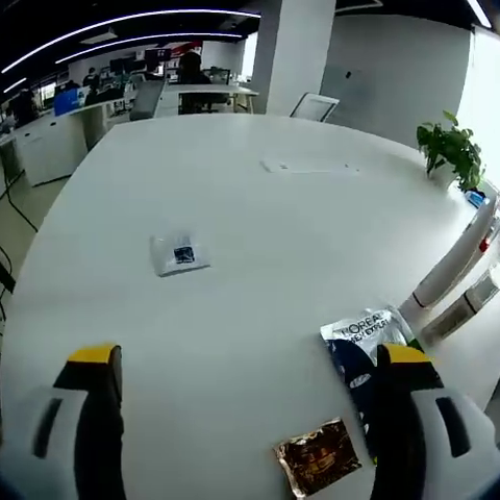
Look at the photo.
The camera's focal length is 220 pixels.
true width of the small white packet at [177, 252]: 6.3 cm
depth reading for the small white packet at [177, 252]: 25.2 cm
